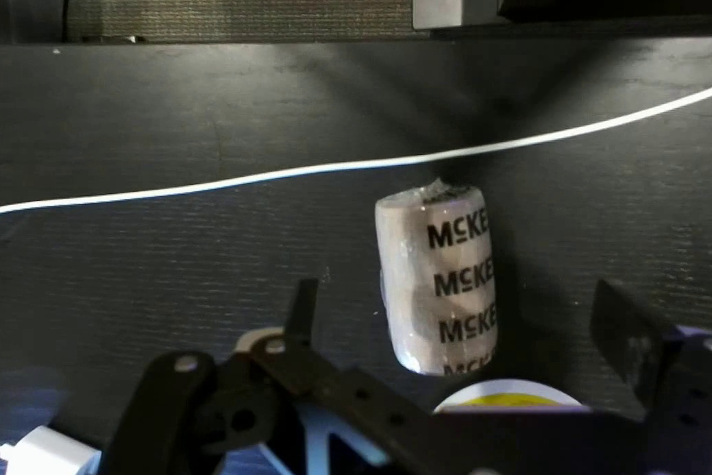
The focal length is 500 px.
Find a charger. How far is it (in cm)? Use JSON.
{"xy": [47, 463], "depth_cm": 30.8}
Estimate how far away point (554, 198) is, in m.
0.24
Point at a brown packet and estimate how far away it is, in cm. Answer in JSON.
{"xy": [437, 282], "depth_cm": 21.3}
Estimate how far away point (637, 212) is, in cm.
24.0
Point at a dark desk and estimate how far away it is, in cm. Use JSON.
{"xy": [198, 274], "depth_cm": 28.9}
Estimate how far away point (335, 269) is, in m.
0.27
